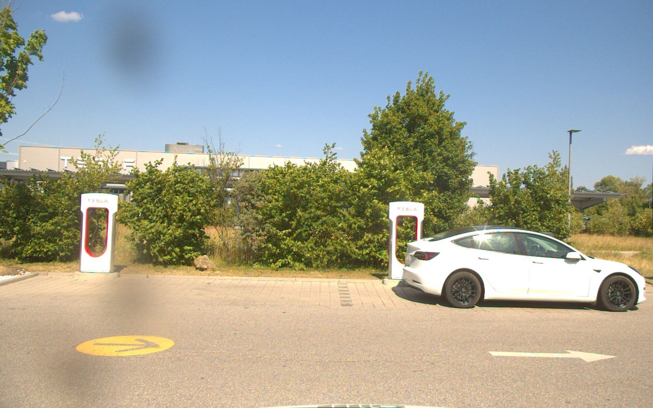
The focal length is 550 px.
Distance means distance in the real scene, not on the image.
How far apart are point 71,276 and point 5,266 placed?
2468 mm

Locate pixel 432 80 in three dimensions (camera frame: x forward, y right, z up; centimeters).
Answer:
(1821, 335, 381)

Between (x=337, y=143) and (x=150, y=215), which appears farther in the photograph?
(x=337, y=143)

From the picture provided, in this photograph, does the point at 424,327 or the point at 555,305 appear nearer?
the point at 424,327

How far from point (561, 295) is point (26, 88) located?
1235cm

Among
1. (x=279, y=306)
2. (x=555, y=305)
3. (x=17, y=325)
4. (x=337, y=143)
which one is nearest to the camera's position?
(x=17, y=325)

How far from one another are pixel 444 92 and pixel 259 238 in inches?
298

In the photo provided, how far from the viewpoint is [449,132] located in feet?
57.7

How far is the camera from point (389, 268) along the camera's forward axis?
14.8 metres

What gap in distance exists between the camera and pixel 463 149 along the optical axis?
1739 cm

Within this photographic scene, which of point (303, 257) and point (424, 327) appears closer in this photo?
point (424, 327)

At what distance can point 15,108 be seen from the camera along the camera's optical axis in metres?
12.7

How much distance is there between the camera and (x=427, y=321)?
837cm

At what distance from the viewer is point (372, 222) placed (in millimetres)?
14924

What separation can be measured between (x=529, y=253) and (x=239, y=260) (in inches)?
334

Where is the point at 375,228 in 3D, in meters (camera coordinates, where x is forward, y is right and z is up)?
(15.11, 1.20, -0.74)

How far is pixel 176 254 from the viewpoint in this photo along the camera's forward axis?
14.6 meters

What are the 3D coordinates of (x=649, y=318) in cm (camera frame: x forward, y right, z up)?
(922, 534, -188)

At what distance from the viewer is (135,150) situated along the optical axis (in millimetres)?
74559

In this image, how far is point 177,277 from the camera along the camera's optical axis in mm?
12492

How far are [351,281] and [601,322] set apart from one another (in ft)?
18.1

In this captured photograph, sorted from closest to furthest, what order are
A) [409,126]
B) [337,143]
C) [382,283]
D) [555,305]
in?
[555,305], [382,283], [409,126], [337,143]

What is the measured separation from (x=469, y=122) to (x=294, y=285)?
30.8 feet
